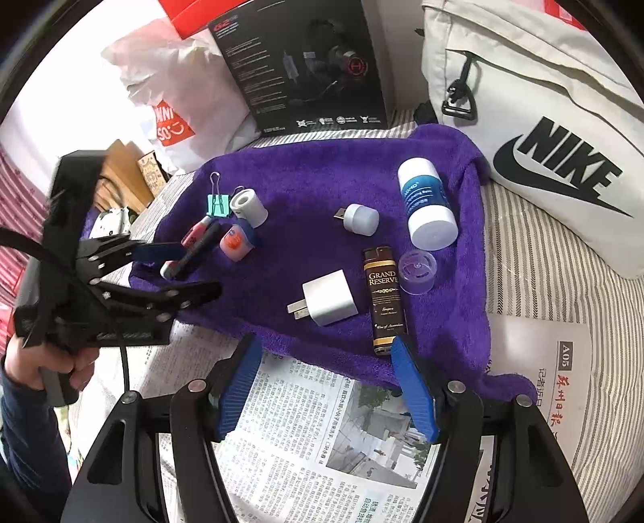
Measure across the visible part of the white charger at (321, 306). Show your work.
Actual size ≈ 3.1 cm
Endpoints: (311, 281), (328, 324)
Size in pixels = sqrt((328 - 311)^2 + (324 - 281)^2) = 46 px
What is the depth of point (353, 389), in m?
0.149
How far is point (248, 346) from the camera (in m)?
0.098
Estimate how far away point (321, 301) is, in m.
0.152
